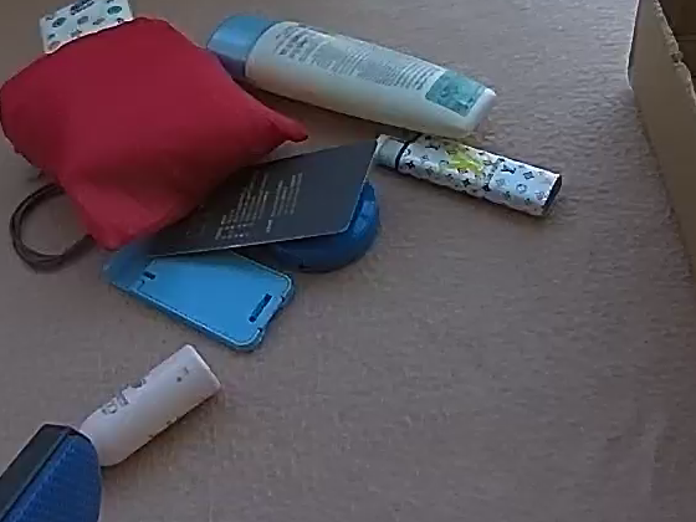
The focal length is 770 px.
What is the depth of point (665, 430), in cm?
25.5
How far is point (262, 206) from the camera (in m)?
0.315
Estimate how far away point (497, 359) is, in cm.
27.8
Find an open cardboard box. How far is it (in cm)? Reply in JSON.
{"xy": [677, 97], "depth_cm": 28.1}
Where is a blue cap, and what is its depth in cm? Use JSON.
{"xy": [240, 42], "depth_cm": 36.5}
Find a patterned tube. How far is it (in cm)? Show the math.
Pixel: (479, 178)
Opposite edges: (376, 143), (556, 198)
Size in the image = sqrt((556 - 376)^2 + (198 - 143)^2) = 188 px
Real size ≈ 8.3 cm
Depth = focal length * real size / size in the image = 770 * 8.3 / 188 = 34.0 cm
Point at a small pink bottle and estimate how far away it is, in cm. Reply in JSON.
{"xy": [155, 408], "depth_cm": 25.4}
